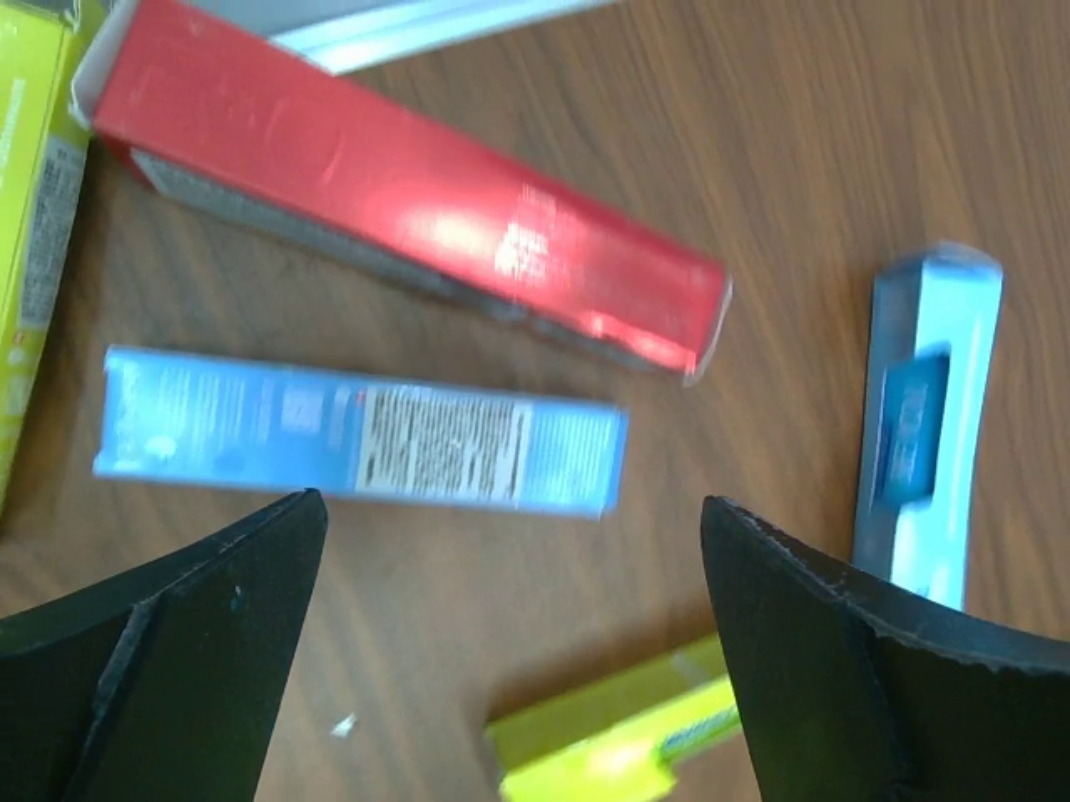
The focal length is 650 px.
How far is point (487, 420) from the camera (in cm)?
21.5
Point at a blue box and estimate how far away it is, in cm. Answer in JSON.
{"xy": [213, 421], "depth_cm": 19.3}
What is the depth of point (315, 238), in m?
0.207
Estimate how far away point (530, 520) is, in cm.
25.8
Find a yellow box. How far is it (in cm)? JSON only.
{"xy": [45, 34], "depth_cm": 17.5}
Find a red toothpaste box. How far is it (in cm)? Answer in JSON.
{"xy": [246, 134], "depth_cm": 17.7}
